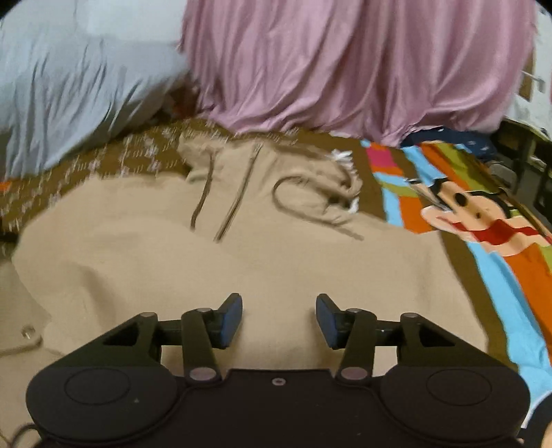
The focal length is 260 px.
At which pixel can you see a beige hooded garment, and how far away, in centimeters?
(242, 248), 27.4 centimeters

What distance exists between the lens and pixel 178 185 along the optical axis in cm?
36.2

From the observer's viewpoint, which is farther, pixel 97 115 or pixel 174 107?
pixel 174 107

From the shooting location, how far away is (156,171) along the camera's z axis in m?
0.45

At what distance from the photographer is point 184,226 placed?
291 millimetres

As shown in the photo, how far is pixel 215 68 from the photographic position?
91.3 cm

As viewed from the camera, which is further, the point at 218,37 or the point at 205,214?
the point at 218,37

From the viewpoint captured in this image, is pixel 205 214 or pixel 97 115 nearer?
pixel 205 214

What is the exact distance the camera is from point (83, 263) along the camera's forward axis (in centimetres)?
21.7

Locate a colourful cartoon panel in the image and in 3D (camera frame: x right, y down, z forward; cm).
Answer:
[483, 221], at (42.4, -3.5, 41.1)

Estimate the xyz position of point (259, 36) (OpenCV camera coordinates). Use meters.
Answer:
(-0.080, -0.791, 0.775)

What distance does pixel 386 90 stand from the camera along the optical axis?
2.986 ft

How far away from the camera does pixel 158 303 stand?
20.0 cm

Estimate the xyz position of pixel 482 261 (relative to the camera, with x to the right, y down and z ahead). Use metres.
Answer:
(0.324, 0.037, 0.316)

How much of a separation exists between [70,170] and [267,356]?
0.60m

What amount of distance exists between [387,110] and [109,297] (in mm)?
1159

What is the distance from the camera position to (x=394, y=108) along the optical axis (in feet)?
3.07

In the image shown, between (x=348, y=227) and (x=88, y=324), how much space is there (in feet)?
1.05

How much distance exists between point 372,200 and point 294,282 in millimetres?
284
